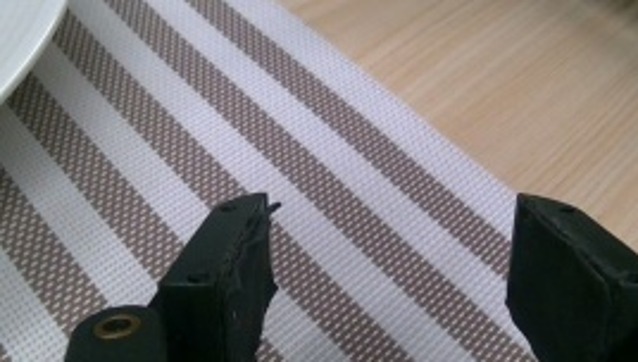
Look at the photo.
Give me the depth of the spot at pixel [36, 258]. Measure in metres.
0.131 metres.
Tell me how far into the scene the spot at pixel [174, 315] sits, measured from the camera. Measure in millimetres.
70 millimetres.
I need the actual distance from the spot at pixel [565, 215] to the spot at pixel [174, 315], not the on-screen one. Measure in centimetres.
6.5 centimetres.
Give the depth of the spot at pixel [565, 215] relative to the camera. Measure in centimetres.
8.6 centimetres.
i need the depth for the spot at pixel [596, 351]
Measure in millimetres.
69 millimetres.
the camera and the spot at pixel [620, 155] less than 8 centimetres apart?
No.
